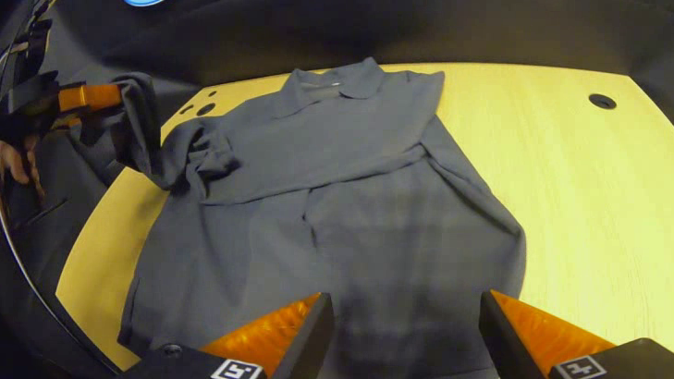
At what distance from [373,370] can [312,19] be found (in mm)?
627

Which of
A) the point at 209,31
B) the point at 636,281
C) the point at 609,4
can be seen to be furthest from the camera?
the point at 209,31

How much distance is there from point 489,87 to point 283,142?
1.211 feet

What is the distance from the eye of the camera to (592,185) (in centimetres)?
24.2

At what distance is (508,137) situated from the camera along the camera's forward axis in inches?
13.23

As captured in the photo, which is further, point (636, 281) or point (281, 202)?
point (281, 202)

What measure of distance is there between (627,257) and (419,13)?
0.538 meters

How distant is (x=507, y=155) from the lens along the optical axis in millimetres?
315

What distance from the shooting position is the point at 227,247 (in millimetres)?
345

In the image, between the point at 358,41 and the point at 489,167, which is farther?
the point at 358,41

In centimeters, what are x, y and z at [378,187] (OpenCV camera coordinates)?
(4.7, -0.3, 33.2)

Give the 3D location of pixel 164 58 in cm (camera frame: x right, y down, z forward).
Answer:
(-50.3, -38.4, 63.7)

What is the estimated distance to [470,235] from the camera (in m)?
0.257

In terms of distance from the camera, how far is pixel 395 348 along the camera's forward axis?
0.211 metres

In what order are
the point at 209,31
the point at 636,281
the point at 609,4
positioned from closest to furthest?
the point at 636,281, the point at 609,4, the point at 209,31

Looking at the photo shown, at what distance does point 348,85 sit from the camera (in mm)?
540

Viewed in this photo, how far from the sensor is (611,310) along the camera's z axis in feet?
0.493

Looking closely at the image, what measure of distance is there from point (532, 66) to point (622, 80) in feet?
0.713

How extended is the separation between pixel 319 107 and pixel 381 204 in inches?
11.01

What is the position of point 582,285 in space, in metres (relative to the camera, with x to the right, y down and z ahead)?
(0.209, 0.103, 0.180)

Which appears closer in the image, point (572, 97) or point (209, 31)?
point (572, 97)

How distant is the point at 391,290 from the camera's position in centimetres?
24.8

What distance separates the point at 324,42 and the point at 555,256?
0.591m
